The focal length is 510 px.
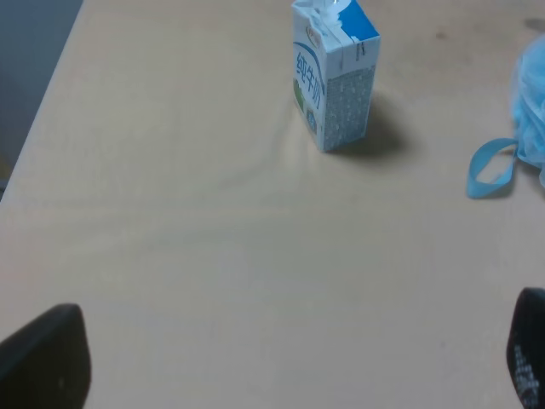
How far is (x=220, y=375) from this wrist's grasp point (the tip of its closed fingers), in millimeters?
239

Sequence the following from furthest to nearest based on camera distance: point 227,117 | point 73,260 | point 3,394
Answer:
point 227,117 > point 73,260 > point 3,394

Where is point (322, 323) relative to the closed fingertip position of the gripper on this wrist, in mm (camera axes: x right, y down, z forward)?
(28, 50, 236)

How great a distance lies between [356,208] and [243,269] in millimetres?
101

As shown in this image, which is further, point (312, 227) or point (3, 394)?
point (312, 227)

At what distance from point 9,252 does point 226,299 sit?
0.176 meters

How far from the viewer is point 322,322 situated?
360 millimetres

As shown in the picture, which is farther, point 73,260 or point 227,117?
point 227,117

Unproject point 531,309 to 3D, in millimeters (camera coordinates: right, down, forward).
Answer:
(55, 22, 113)

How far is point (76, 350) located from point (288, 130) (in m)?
0.353

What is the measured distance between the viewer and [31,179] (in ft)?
1.437

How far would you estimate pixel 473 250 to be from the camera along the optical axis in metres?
0.382

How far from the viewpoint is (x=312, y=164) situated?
43.1 cm

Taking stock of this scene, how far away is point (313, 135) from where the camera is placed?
0.438 meters

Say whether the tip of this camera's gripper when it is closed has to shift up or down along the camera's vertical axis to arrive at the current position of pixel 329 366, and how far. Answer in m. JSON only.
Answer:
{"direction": "down", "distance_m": 0.075}

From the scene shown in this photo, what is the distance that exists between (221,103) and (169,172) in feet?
0.279

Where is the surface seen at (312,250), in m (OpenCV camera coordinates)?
(0.026, 0.032, 0.389)

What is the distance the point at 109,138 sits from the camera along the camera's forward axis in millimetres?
457

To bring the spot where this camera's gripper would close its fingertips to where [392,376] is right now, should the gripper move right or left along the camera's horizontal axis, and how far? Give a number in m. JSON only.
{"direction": "right", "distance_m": 0.071}

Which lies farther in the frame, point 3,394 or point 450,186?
point 450,186

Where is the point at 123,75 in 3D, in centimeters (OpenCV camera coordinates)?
(-14.6, -12.6, 49.6)

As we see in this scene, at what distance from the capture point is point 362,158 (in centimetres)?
43.1

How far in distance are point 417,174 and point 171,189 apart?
201 millimetres

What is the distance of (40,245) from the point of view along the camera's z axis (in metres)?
0.405

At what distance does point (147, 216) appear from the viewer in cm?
41.4

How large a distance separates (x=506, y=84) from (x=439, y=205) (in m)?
0.145

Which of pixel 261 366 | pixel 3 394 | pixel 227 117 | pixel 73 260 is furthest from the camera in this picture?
pixel 227 117
